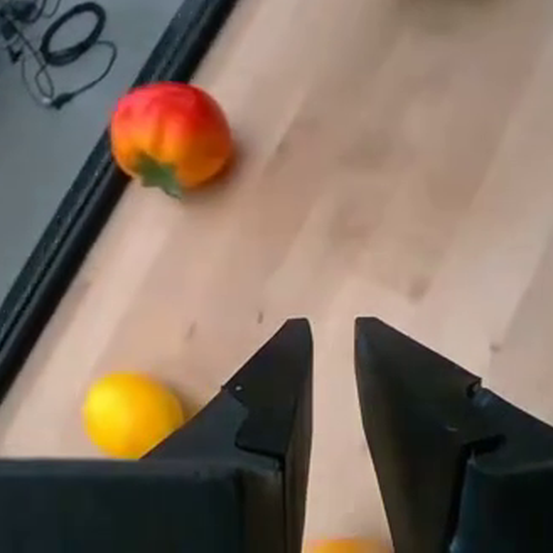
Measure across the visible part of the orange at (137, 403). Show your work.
True size: about 5.1 cm
Edges: (92, 440), (162, 384)
Size in pixels = sqrt((162 - 92)^2 + (440 - 384)^2) = 90 px
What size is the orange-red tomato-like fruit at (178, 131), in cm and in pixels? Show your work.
True size: about 7.8 cm
Edges: (119, 163), (220, 109)
Size in pixels = sqrt((220 - 119)^2 + (163 - 109)^2) = 115 px
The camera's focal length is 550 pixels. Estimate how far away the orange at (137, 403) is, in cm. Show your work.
Depth = focal length * true size / size in pixels = 550 * 5.1 / 90 = 31.2 cm
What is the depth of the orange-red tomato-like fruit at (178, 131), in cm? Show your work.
Depth = focal length * true size / size in pixels = 550 * 7.8 / 115 = 37.3 cm
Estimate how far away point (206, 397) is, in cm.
34.5
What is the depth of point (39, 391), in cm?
40.6
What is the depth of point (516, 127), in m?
0.32
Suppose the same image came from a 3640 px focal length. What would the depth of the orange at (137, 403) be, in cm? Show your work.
Depth = focal length * true size / size in pixels = 3640 * 5.1 / 90 = 206.3 cm
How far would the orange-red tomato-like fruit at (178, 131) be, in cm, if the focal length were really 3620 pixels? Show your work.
Depth = focal length * true size / size in pixels = 3620 * 7.8 / 115 = 245.5 cm
